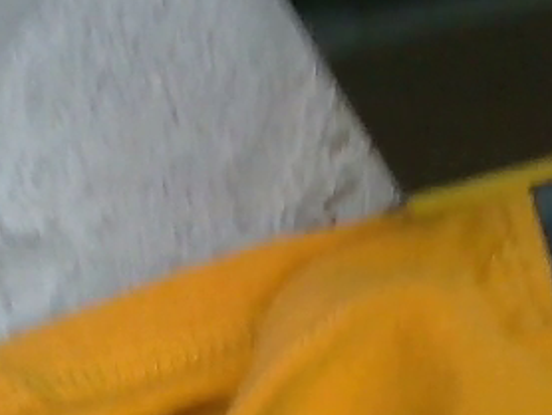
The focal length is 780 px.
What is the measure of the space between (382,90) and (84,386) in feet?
0.270

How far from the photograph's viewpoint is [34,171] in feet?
0.610

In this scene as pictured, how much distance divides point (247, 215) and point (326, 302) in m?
0.047

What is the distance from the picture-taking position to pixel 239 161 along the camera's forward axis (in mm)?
196

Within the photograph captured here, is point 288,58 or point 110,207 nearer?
point 110,207

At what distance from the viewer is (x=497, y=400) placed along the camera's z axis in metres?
0.139

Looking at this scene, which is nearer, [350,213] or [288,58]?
[350,213]

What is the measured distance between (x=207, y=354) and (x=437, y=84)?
0.072 m

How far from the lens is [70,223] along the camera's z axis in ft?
0.593

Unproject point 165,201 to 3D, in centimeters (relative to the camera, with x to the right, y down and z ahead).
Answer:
(-2.6, -0.1, 18.7)

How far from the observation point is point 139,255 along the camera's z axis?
0.588 feet

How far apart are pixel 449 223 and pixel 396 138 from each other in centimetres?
5.9

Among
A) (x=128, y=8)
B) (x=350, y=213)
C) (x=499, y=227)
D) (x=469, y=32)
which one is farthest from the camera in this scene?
(x=128, y=8)

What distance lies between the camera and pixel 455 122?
0.376ft

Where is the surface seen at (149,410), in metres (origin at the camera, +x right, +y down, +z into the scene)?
(-0.024, 0.039, 0.149)

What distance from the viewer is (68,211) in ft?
0.598

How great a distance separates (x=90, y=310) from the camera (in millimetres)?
157

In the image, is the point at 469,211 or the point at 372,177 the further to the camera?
the point at 372,177

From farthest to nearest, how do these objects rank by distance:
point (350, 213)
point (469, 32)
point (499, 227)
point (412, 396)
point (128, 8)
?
point (128, 8)
point (350, 213)
point (499, 227)
point (412, 396)
point (469, 32)

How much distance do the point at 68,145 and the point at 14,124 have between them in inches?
0.56

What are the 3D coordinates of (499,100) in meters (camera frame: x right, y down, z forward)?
(0.033, -0.016, 0.114)

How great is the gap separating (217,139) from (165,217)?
0.026 m

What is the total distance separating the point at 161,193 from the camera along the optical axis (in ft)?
0.618
